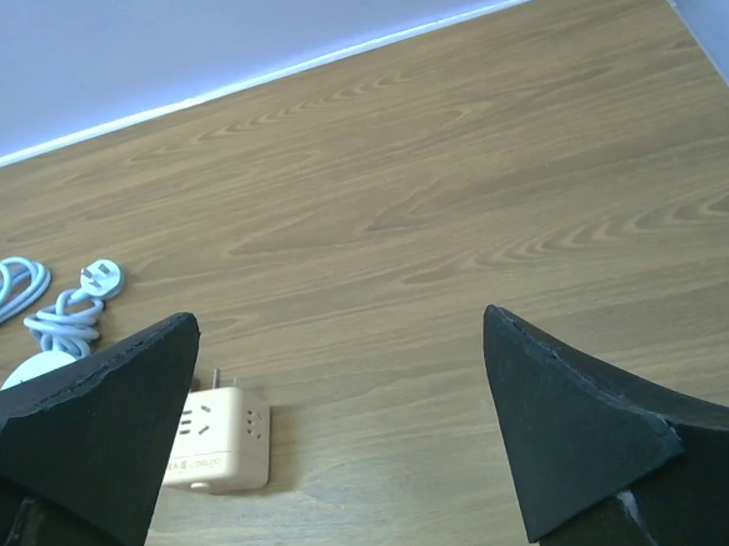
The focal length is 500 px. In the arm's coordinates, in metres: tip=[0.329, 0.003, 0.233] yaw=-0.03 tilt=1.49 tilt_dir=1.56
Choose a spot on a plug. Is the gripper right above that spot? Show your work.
Plug: pixel (101, 281)
Spot straight below the gripper: (451, 468)
Offset right in the picture ≈ -0.304 m
Offset up in the picture ≈ 0.183 m
Picture right, in the arm's axes = (cos(yaw), sin(yaw)) = (cos(-0.03), sin(-0.03)) = (1.000, -0.030)
Picture up, in the arm's axes = (-sin(yaw), cos(yaw)) = (0.030, 1.000)
Move = offset right × picture right + offset up × picture up = -0.304 × (1.000, -0.030) + 0.183 × (0.030, 1.000) = (-0.299, 0.192) m
Goal = tip + move = (0.329, 0.003) + (-0.299, 0.192) = (0.030, 0.195) m
Length of the move = √((-0.299)² + 0.192²) = 0.355 m
Lined up (within 0.02 m)? 0.355 ≥ 0.02, so no
